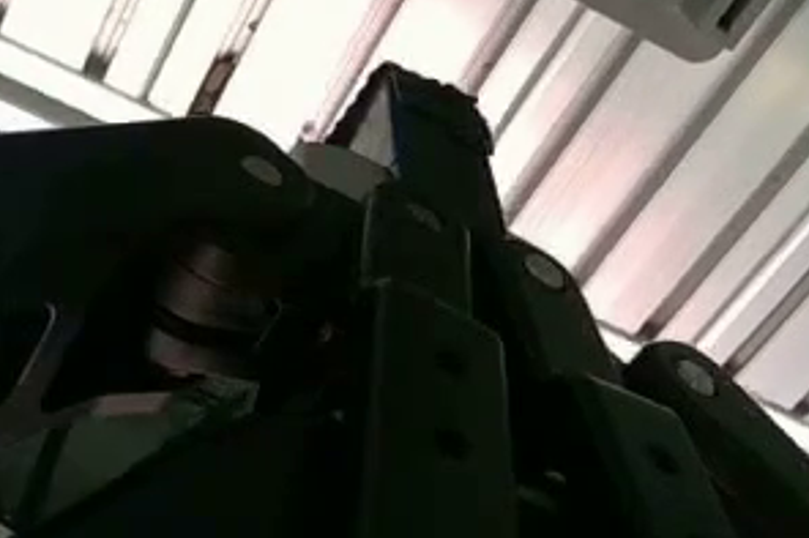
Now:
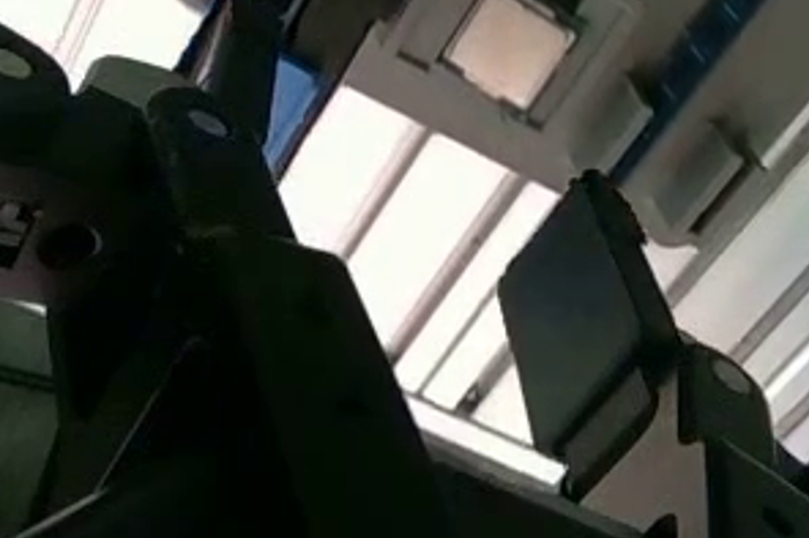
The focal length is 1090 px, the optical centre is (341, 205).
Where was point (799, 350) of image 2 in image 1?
out of view
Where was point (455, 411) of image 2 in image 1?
hidden
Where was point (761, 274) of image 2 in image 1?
[791, 95]
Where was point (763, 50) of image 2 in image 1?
out of view
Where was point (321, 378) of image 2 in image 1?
on the gripper
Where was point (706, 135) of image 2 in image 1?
out of view
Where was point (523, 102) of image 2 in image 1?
out of view
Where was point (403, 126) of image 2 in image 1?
out of view
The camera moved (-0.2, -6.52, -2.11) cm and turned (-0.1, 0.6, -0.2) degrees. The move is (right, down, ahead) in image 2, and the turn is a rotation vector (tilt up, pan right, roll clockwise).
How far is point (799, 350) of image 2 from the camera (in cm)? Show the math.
Match in image 1: out of view, so can't triangulate
Depth by eye ≈ 42.6 cm
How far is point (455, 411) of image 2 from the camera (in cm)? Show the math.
Match in image 1: hidden, so can't triangulate
Depth by eye ≈ 44.7 cm
